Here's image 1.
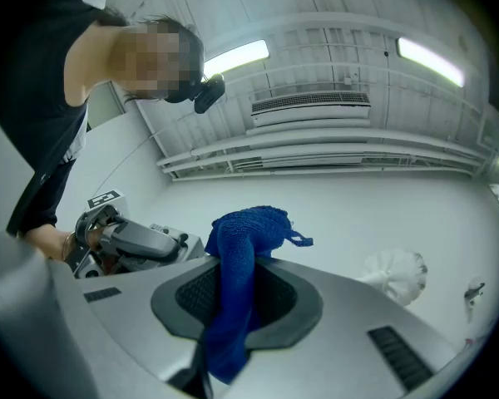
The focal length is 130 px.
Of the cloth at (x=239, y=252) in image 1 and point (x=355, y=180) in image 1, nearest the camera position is the cloth at (x=239, y=252) in image 1.
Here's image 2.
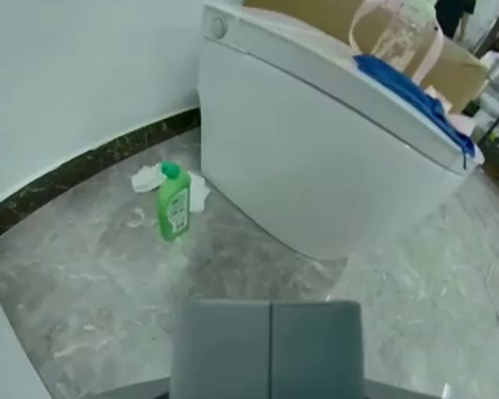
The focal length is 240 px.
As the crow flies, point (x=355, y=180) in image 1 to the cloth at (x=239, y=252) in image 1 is one hundred sixty-eight centimetres.
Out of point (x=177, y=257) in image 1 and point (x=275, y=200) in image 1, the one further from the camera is point (x=275, y=200) in image 1.
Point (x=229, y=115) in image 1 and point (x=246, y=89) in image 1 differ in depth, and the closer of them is point (x=246, y=89) in image 1.
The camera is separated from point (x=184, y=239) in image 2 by sixty-five centimetres.
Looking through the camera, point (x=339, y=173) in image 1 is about one hundred thirty-five centimetres away.
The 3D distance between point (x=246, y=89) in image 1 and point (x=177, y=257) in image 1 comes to one hundred seventy-six centimetres.
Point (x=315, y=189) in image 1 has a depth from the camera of one hundred twenty-eight centimetres.
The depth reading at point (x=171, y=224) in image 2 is sixty centimetres.
